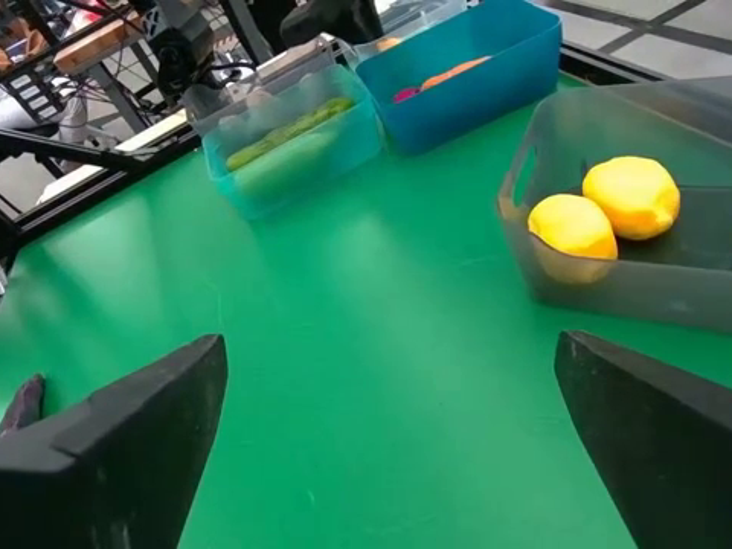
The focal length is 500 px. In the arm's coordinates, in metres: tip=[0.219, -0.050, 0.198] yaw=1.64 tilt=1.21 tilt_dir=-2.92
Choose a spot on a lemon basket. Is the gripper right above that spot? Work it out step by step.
Lemon basket: pixel (699, 124)
Where the gripper would land: below the image
Offset right in the image ≈ 0.197 m
Offset up in the image ≈ 0.253 m
Image right, in the arm's axes = (cos(yaw), sin(yaw)) = (cos(1.64), sin(1.64)) = (-0.069, 0.998)
Image up, in the arm's axes = (-sin(yaw), cos(yaw)) = (-0.998, -0.069)
Move = offset right × image right + offset up × image up = 0.197 × (-0.069, 0.998) + 0.253 × (-0.998, -0.069) = (-0.266, 0.179) m
Goal = tip + move = (0.219, -0.050) + (-0.266, 0.179) = (-0.047, 0.129) m
Distance to move = √((-0.266)² + 0.179²) = 0.321 m
Lined up (within 0.02 m)? 0.321 ≥ 0.02, so no
